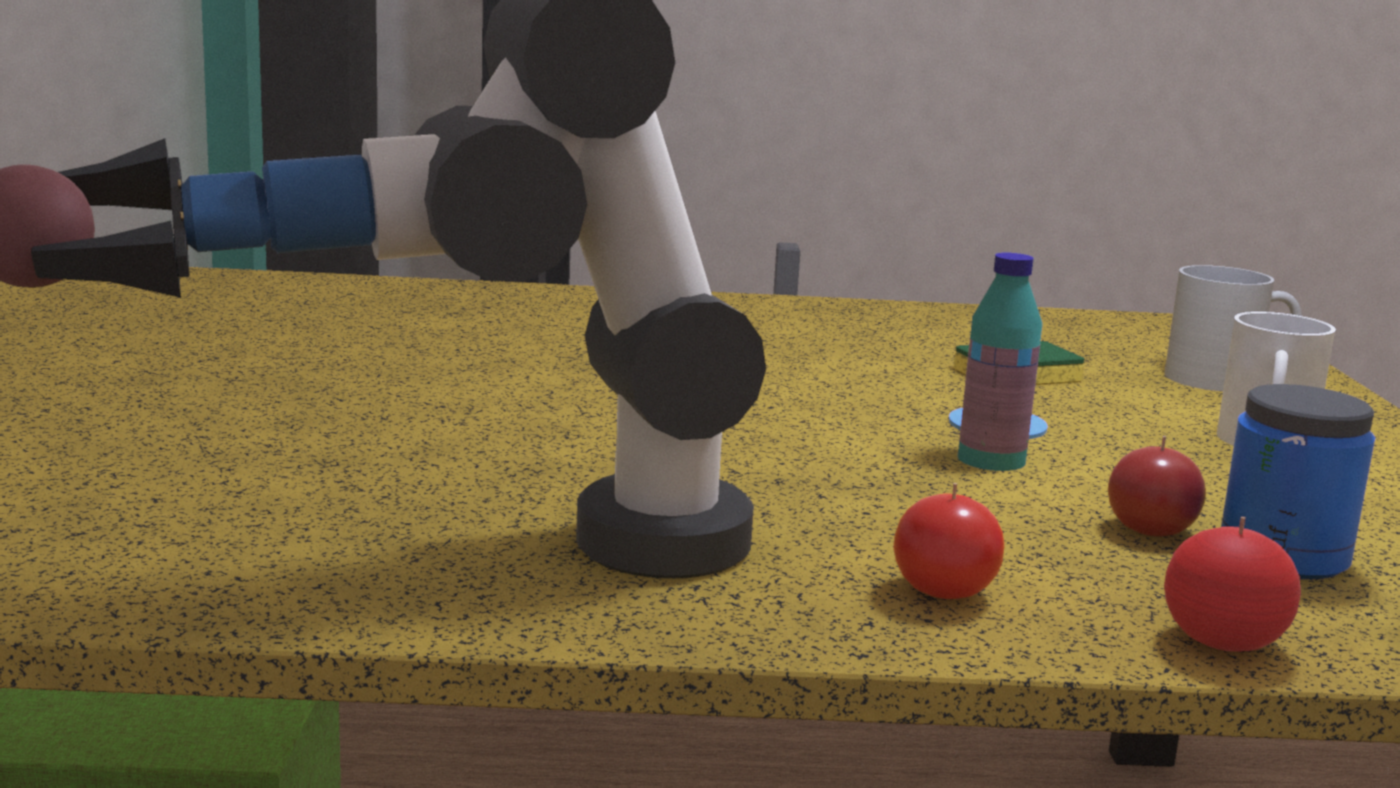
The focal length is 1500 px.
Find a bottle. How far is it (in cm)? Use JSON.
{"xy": [1001, 370], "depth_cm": 117.9}
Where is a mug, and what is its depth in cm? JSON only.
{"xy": [1213, 320], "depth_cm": 145.5}
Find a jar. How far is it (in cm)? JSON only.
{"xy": [1302, 473], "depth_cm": 99.1}
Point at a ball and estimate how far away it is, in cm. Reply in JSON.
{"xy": [37, 219], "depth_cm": 78.8}
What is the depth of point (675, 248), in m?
0.922
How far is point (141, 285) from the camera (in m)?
0.804
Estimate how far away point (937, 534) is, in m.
0.924
